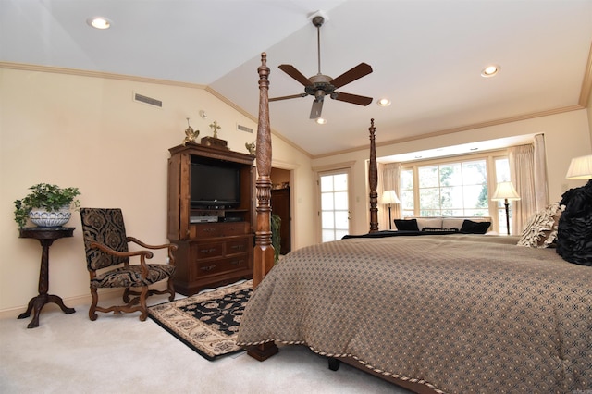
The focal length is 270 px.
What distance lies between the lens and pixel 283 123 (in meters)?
5.20

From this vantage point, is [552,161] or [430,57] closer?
[430,57]

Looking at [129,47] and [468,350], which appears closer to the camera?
[468,350]

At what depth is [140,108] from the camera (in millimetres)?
3648

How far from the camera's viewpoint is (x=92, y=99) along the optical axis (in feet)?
10.8

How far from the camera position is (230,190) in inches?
171

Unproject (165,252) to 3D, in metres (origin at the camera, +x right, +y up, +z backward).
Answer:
(-1.81, -0.76, -3.81)

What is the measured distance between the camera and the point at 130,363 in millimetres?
1840

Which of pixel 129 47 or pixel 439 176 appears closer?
pixel 129 47

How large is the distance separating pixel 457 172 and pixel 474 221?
119 cm

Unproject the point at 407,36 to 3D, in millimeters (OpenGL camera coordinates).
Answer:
(1203, 1731, -2965)

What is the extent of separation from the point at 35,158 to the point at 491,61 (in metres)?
5.11

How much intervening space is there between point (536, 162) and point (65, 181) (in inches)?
248

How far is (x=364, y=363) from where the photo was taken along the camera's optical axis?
1390 mm

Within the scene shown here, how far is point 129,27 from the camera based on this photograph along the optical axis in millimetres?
2598

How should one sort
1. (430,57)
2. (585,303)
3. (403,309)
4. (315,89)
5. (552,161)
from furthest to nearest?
(552,161), (430,57), (315,89), (403,309), (585,303)

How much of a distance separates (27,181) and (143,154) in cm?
118

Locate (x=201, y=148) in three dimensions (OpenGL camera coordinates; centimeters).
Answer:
(-124, 63, -359)

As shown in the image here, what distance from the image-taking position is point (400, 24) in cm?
282

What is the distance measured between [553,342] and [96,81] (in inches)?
177

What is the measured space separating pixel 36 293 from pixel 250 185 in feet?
8.96

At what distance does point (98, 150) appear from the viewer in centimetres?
330

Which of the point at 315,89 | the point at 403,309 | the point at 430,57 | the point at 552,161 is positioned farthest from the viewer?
the point at 552,161
